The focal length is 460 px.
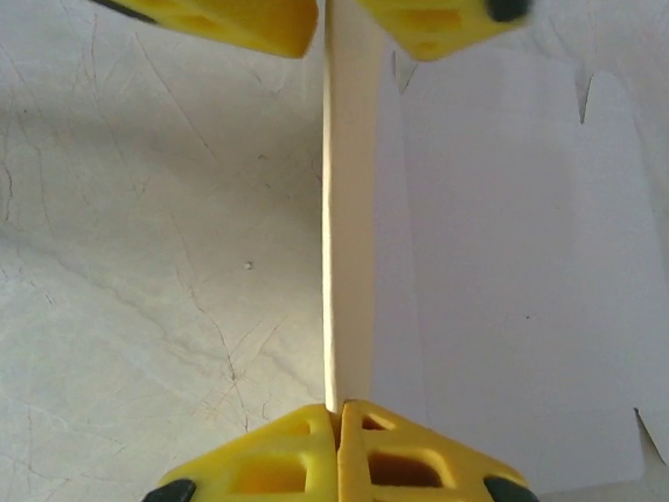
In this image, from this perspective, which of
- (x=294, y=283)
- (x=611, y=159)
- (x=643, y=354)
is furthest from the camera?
(x=611, y=159)

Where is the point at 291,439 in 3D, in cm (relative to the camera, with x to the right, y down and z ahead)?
(-0.7, 3.1, 7.4)

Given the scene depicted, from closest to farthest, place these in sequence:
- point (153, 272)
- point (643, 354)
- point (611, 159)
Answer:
point (153, 272), point (643, 354), point (611, 159)

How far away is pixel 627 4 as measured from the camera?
0.403 meters

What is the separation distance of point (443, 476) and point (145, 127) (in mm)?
222

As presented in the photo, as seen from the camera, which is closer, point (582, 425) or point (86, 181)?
point (86, 181)

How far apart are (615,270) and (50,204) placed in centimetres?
33.5

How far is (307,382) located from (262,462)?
0.153 m

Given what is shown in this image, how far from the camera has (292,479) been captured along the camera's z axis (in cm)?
7.2

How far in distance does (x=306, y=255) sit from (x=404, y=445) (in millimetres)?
172

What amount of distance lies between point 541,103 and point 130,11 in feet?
1.030

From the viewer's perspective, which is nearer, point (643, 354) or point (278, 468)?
point (278, 468)

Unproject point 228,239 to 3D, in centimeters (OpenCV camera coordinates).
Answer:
(-5.3, -0.5, 22.9)

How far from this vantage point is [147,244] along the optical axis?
8.49 inches

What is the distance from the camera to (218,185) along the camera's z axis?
0.235m

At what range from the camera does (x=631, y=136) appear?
352 mm

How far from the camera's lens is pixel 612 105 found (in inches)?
14.01

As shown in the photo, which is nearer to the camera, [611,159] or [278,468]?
[278,468]

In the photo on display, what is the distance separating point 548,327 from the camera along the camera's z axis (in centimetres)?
27.5

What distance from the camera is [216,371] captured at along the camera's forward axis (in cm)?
20.9

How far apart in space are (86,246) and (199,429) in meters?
0.097

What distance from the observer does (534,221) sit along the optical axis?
29.6cm

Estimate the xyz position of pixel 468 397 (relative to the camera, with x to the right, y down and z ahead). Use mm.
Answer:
(72, 79, 245)
